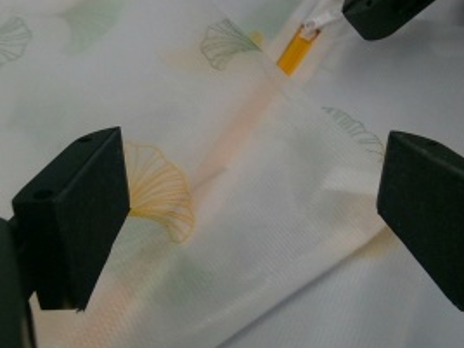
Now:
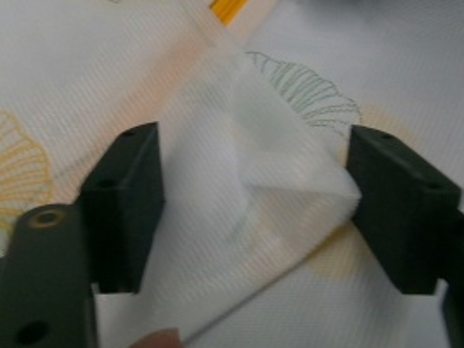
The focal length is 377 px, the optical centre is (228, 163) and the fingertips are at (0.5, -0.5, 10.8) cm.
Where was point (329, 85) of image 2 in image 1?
[359, 125]
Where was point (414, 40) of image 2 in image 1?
[417, 95]
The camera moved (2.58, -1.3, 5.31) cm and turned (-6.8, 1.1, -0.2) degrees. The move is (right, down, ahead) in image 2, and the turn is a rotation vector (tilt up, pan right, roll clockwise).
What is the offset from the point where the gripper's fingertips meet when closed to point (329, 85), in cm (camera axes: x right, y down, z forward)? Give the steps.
Same point in image 1: (359, 125)
Lens distortion: small
With the camera's turn undone = (359, 125) rotated by (6.8, -1.1, 0.2) degrees = (354, 80)
Shift in x = 354 − 329 = 25 px
Pixels from centre = 354 − 228 = 126 px
Depth = (focal length × move right − pixels from centre × move ahead) / shift = (377 × 2.58 − 126 × 5.31) / 25 = (972.66 − 669.06) / 25 = 303.6 / 25 = 12.1 cm
Right of the camera = (x − centre x) × depth / focal length = (329 − 228) × 12.1 / 377 = 3.2 cm
Down from the camera = (y − centre y) × depth / focal length = (85 − 163) × 12.1 / 377 = -2.5 cm
Offset = (right, down, depth) − fingertips = (3.2, -2.5, 12.1) − (0.5, -0.5, 10.8) = (2.7, -2.0, 1.3) cm
Would the fingertips close on that exact spot? no
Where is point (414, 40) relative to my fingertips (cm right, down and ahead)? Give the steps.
Same point in image 1: (417, 95)
Lens distortion: small
With the camera's turn undone = (417, 95) rotated by (6.8, -1.1, 0.2) degrees = (414, 49)
Shift in y = 49 − 40 = 9 px, too small to triangulate
Estimated depth ≈ 13.2 cm
Right of the camera = (x − centre x) × depth / focal length = (414 − 228) × 13.2 / 377 = 6.5 cm
Down from the camera = (y − centre y) × depth / focal length = (40 − 163) × 13.2 / 377 = -4.3 cm
Offset = (right, down, depth) − fingertips = (6.5, -4.3, 13.2) − (0.5, -0.5, 10.8) = (6.0, -3.8, 2.4) cm
Would the fingertips close on that exact spot? no
